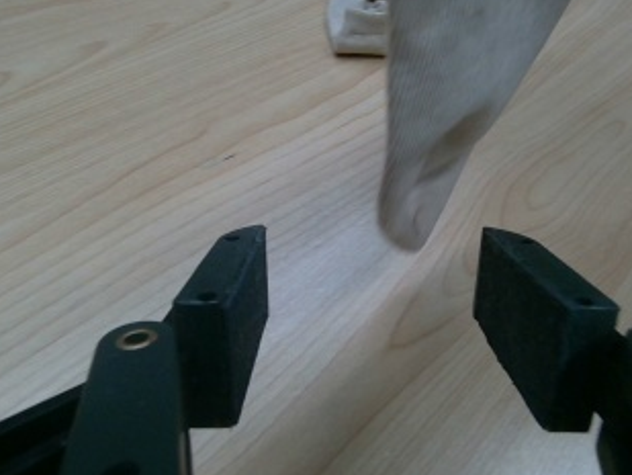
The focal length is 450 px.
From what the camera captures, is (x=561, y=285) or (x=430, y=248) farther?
(x=430, y=248)

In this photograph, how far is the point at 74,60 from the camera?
0.23 m

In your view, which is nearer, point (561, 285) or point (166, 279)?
point (561, 285)

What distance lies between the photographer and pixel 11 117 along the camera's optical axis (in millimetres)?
199

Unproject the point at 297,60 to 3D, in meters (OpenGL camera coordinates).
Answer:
(-0.010, 0.099, -0.249)

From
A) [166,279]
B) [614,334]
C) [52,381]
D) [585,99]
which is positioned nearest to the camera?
[614,334]

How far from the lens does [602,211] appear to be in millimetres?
197

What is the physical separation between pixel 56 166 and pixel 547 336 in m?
0.19

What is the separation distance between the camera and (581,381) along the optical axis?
0.230 ft

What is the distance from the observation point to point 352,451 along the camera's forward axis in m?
0.13

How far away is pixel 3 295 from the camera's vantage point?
14.8 centimetres

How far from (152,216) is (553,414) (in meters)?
0.15

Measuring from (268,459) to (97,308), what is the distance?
7.4 centimetres

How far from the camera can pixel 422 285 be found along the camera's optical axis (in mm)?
165

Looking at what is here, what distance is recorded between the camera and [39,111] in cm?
20.4

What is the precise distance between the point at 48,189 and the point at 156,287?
0.07 m

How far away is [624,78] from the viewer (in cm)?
27.2

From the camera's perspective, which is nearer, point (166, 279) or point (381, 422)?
point (381, 422)

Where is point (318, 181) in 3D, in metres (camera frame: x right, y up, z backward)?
(0.001, 0.024, -0.193)

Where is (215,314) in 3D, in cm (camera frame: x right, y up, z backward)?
(-1.6, -1.2, -7.2)

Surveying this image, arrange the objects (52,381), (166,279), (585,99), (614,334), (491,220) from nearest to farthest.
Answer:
(614,334) → (52,381) → (166,279) → (491,220) → (585,99)

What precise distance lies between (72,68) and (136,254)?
0.13 meters

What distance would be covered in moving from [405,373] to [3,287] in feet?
0.45
